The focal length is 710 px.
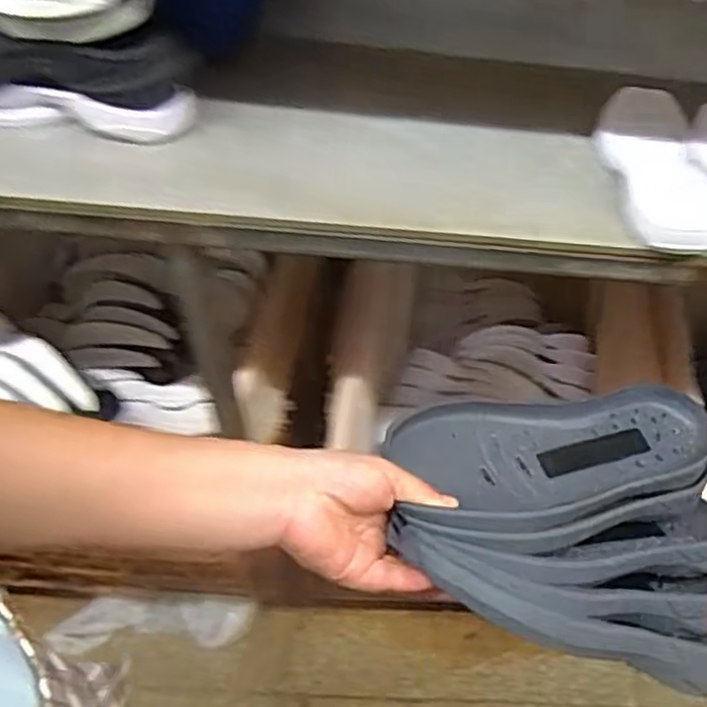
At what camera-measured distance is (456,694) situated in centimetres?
126.9

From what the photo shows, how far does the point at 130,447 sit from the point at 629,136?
580 mm

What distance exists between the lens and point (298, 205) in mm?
685

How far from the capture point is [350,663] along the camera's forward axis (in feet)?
4.373

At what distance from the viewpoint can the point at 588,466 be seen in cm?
53.7

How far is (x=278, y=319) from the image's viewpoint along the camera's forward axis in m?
1.308

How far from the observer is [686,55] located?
0.969 metres

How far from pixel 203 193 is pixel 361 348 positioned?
615 millimetres

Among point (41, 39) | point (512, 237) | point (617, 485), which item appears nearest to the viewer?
point (617, 485)

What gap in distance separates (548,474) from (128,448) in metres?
0.282

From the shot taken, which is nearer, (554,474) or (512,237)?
(554,474)

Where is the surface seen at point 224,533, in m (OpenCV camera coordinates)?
(-0.065, 0.099, 0.438)

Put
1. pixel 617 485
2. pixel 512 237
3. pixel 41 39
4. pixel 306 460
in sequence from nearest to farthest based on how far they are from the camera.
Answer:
pixel 306 460, pixel 617 485, pixel 512 237, pixel 41 39

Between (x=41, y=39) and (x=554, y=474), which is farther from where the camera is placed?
(x=41, y=39)

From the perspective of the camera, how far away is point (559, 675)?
125.7 cm

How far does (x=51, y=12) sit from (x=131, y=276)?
0.639 meters

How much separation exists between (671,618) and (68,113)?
2.317 feet

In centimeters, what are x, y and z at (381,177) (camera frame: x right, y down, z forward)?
(3.5, -17.5, 70.4)

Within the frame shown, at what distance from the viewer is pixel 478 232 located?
644 mm

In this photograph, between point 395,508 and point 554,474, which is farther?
point 554,474

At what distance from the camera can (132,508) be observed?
0.435 meters

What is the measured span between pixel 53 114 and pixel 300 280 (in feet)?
1.883

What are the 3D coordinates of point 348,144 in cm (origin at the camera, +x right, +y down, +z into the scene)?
(0.3, -21.7, 74.3)
